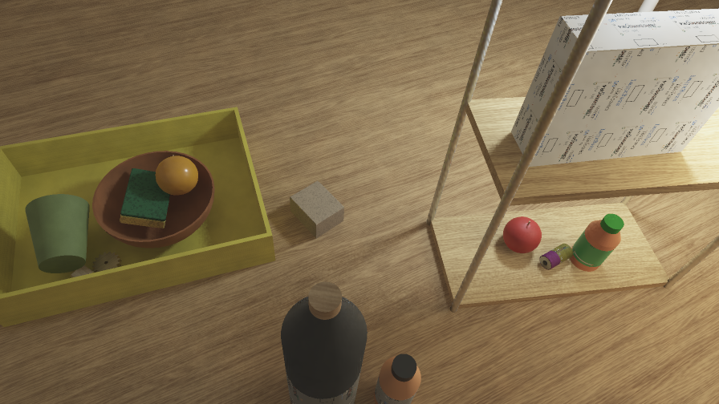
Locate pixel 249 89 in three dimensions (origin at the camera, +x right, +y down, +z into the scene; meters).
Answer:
(-0.236, -0.243, 1.077)

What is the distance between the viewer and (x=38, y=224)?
72.2 cm

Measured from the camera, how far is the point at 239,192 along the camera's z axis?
900 mm

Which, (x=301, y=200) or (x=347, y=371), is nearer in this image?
(x=347, y=371)

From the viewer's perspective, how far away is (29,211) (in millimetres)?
735

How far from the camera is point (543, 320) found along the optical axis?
788mm

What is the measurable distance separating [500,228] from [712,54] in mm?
436

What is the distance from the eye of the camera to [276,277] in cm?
80.3

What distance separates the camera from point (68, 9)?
121.1 cm

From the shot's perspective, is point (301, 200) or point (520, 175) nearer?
point (520, 175)

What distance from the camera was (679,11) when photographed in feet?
1.717

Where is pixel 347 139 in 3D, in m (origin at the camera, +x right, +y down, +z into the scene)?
(-0.025, -0.125, 1.003)

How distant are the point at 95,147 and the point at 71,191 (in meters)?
0.088

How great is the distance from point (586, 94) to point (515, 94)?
2.086ft

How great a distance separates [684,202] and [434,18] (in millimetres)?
722

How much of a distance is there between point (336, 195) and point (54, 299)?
467 millimetres

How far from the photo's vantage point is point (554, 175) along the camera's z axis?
1.941 feet

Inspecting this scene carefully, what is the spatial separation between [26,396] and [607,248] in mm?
860

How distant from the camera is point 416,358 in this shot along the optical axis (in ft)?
2.418

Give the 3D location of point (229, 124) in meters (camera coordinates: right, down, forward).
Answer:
(-0.248, -0.147, 0.950)
